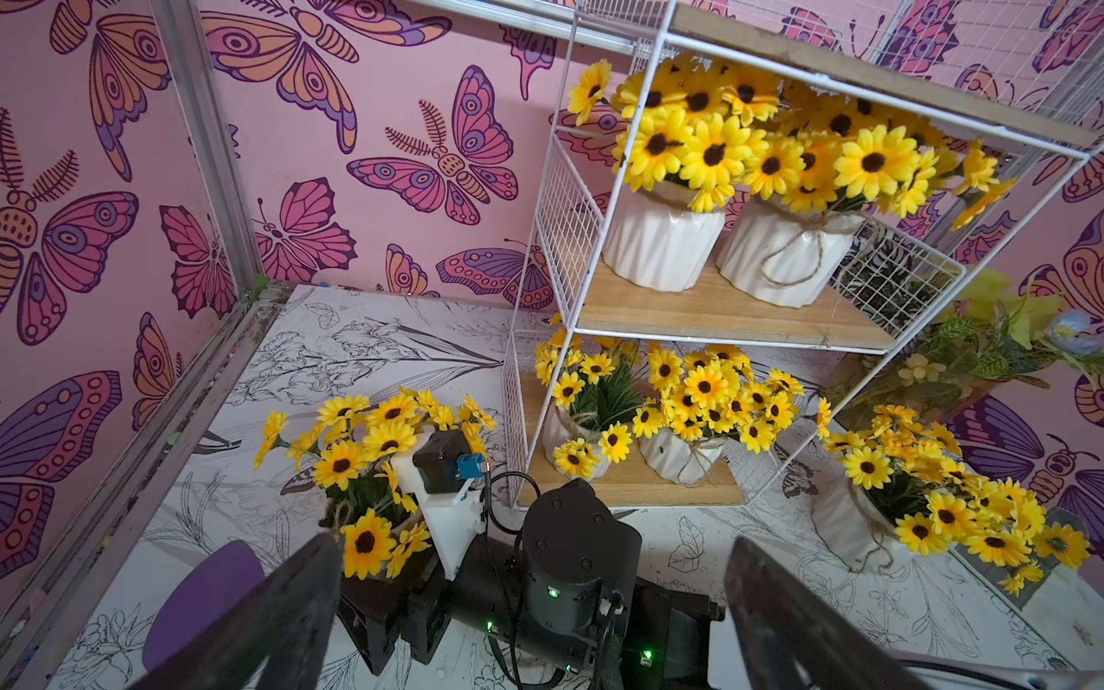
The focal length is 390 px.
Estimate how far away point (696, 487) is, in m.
0.480
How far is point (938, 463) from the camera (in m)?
0.397
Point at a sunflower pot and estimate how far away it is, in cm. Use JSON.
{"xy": [784, 250], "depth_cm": 32.0}
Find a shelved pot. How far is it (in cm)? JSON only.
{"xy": [684, 461], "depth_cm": 45.4}
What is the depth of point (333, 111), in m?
0.533
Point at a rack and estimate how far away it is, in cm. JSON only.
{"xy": [894, 281], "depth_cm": 35.4}
